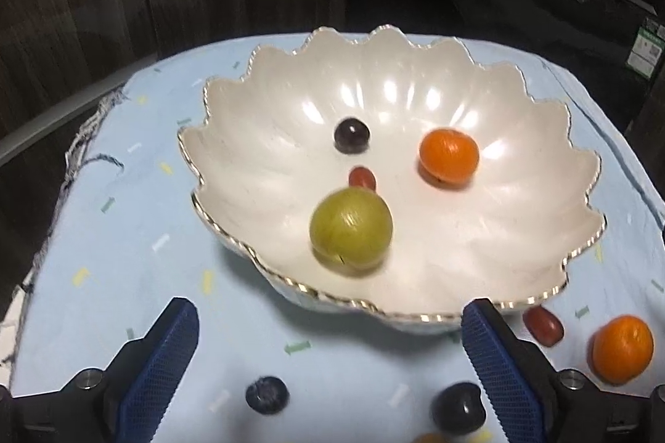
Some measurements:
(1) At the same range, which of the yellow-green fruit @ 352,222 or the blueberry @ 267,394 would return fewer points to a depth camera? Format: JSON
Solution: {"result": "the blueberry"}
(2) Would a computed width ratio of the blueberry @ 267,394 over the yellow-green fruit @ 352,222 above one be a mistake? Format: JSON
Solution: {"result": "yes"}
